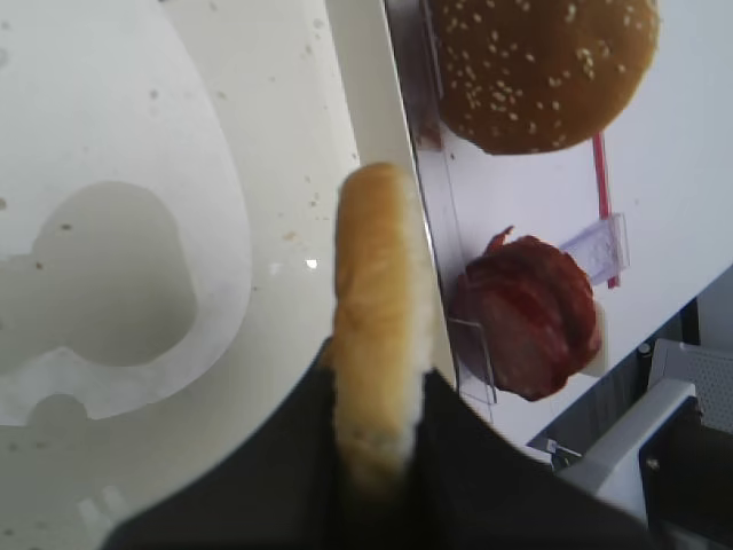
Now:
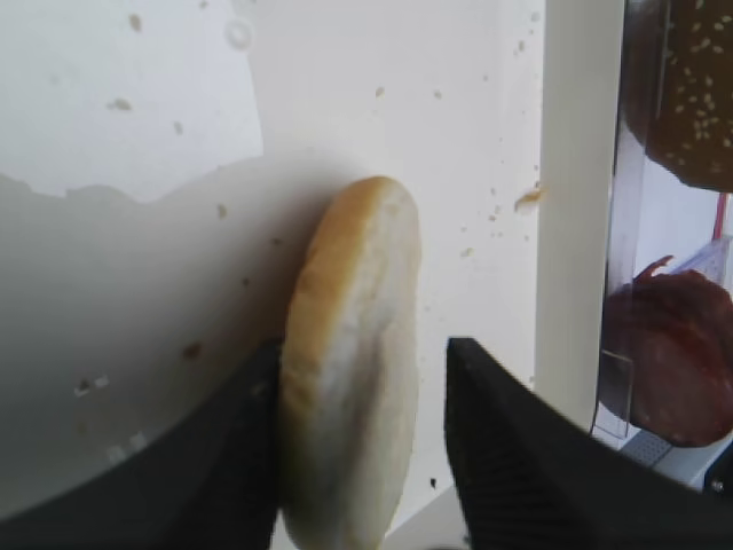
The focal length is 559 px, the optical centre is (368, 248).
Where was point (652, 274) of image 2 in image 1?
[502, 244]
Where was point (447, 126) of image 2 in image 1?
[234, 123]
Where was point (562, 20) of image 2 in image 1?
[341, 23]
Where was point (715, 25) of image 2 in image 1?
[457, 5]
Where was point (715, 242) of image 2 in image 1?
[603, 219]
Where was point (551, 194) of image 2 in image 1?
hidden
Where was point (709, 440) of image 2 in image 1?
[550, 387]
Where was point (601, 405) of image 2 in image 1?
[469, 374]
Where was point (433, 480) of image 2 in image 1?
hidden
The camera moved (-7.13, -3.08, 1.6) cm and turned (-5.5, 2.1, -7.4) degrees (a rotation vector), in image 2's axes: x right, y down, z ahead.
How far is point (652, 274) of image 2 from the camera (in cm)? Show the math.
In image 1: (502, 244)
Lens distortion: small
Corrected for the turn = (502, 244) rotated by (5.5, -2.1, 7.4) degrees = (484, 206)
Shift in x = 484 - 652 = -168 px
Pixels from centre = 484 - 368 = 116 px
Depth = (focal length × move right - pixels from centre × move ahead) / shift = (559 × (-7.13) - 116 × 1.6) / (-168) = (-3985.67 - 185.6) / (-168) = -4171.27 / (-168) = 24.8 cm
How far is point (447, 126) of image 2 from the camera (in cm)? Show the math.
In image 1: (234, 123)
Lens distortion: small
Corrected for the turn = (234, 123) rotated by (5.5, -2.1, 7.4) degrees = (230, 46)
Shift in x = 230 - 447 = -217 px
Pixels from centre = 230 - 368 = -138 px
Depth = (focal length × move right - pixels from centre × move ahead) / shift = (559 × (-7.13) - (-138) × 1.6) / (-217) = (-3985.67 - (-220.8)) / (-217) = -3764.87 / (-217) = 17.3 cm
